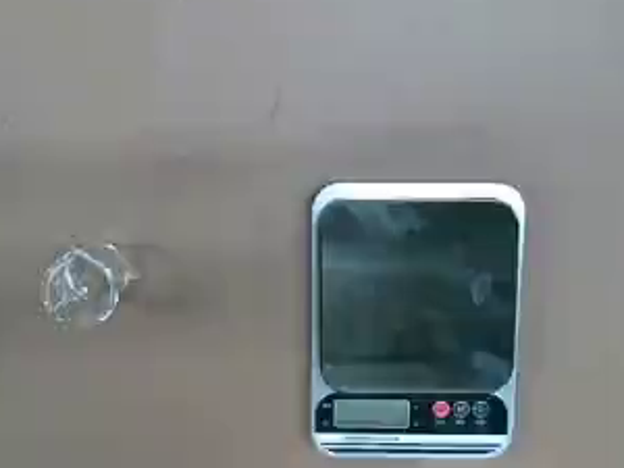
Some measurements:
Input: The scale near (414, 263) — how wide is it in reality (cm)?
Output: Close to 14.3 cm.
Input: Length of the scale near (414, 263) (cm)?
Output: Approximately 20.1 cm.
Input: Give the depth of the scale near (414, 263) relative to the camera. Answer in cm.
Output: Somewhere near 55.7 cm.
